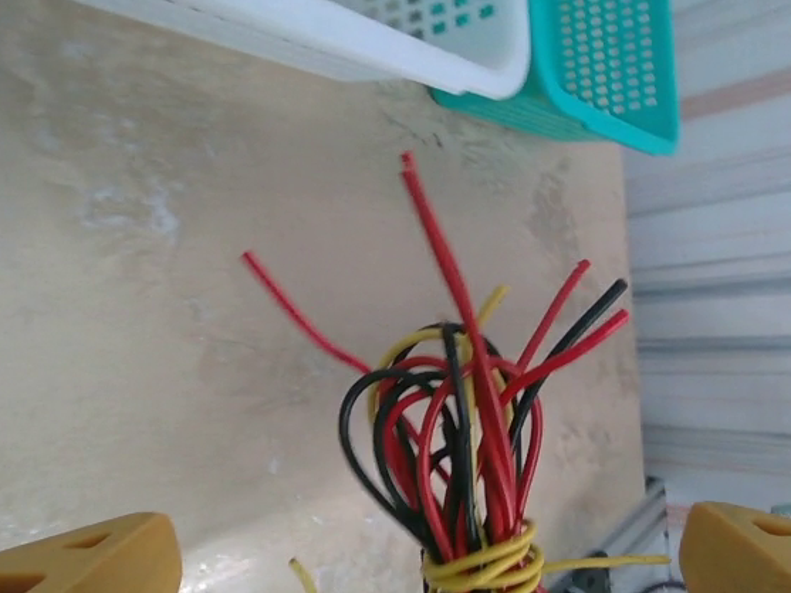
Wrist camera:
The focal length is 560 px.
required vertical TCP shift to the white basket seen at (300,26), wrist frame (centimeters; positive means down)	-8.2
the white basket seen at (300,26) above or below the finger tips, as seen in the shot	above
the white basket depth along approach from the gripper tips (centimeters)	13.6
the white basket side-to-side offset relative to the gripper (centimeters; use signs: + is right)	-4.1
